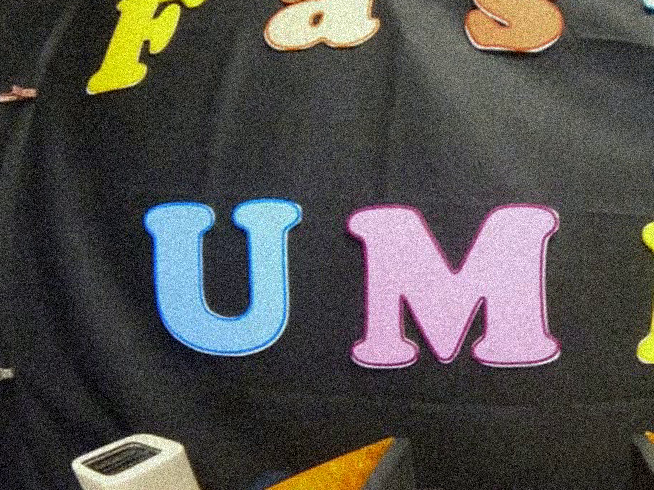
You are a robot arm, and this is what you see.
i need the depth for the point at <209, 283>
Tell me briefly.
The point at <209, 283> sits about 0.904 m away.
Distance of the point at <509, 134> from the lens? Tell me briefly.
0.767 m.
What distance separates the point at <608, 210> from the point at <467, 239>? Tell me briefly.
0.260 m
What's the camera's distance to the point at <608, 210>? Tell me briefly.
Roughly 0.707 m from the viewpoint.
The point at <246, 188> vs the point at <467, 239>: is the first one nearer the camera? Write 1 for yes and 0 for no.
0
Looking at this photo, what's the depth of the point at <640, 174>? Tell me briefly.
About 0.695 m from the camera.
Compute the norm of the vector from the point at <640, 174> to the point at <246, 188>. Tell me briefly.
Around 0.737 m, point to point.
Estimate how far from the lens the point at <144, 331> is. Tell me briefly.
Roughly 0.941 m from the viewpoint.
